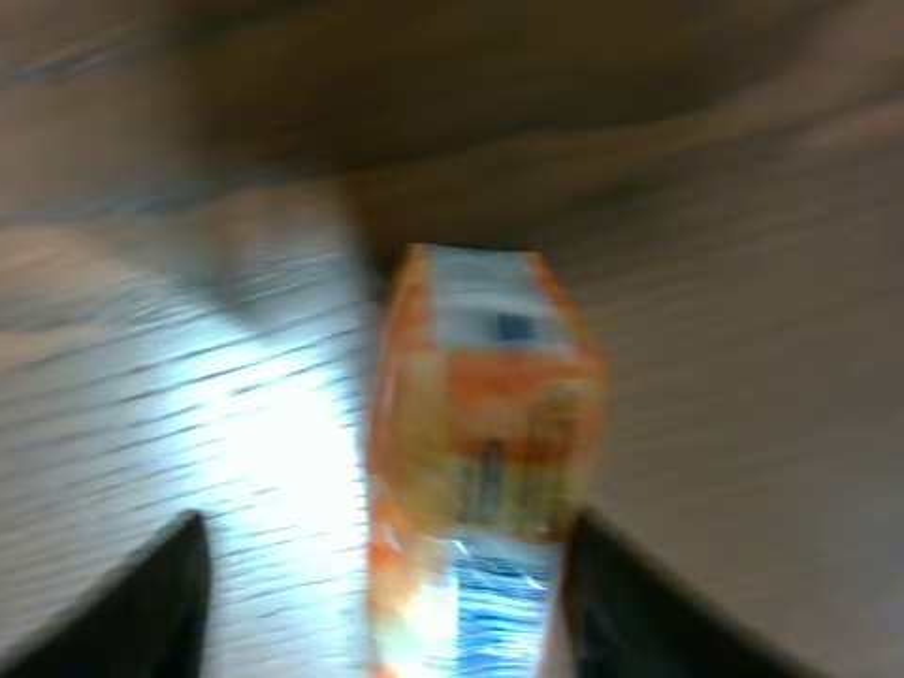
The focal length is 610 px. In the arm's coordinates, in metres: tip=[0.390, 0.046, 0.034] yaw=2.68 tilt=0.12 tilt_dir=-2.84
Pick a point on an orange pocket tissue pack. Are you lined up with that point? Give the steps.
Orange pocket tissue pack: pixel (492, 377)
Spot straight below the gripper: (354, 428)
Offset right in the image ≈ 0.017 m
Offset up in the image ≈ 0.032 m
Image right, in the arm's axes = (cos(yaw), sin(yaw)) = (cos(2.68), sin(2.68)) = (-0.895, 0.445)
Image up, in the arm's axes = (-sin(yaw), cos(yaw)) = (-0.445, -0.895)
Move = offset right × image right + offset up × image up = 0.017 × (-0.895, 0.445) + 0.032 × (-0.445, -0.895) = (-0.029, -0.021) m
Target = tip + move = (0.390, 0.046) + (-0.029, -0.021) = (0.361, 0.025) m
Distance to move = √((-0.029)² + (-0.021)²) = 0.036 m
Lined up (within 0.02 m)? 0.036 ≥ 0.02, so no
